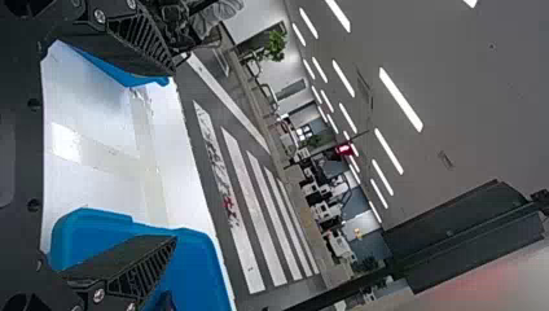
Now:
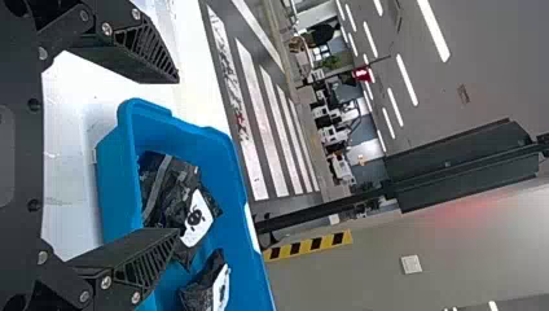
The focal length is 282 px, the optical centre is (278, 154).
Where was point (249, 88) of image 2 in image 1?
[236, 173]
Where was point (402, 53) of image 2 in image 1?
[379, 127]
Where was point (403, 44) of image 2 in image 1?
[378, 119]
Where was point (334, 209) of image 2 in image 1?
[339, 296]
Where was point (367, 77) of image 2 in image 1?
[350, 151]
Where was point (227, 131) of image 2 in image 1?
[206, 227]
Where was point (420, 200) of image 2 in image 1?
[430, 276]
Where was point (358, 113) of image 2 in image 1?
[347, 186]
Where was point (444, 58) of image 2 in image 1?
[419, 129]
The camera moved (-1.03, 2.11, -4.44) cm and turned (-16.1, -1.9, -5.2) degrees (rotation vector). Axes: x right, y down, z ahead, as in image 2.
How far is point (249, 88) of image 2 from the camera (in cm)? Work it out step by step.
Match in image 1: (236, 173)
Lens distortion: small
With the camera's turn undone = (236, 173) rotated by (16.1, 1.9, 5.2) degrees = (247, 89)
Shift in x = 247 - 249 = -2 px, too small to triangulate
Depth by eye ≈ 362.0 cm
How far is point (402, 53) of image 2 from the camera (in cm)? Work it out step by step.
Match in image 1: (379, 127)
Lens distortion: small
With the camera's turn undone = (379, 127) rotated by (16.1, 1.9, 5.2) degrees = (403, 53)
Shift in x = 403 - 402 = 1 px, too small to triangulate
Depth by eye ≈ 589.8 cm
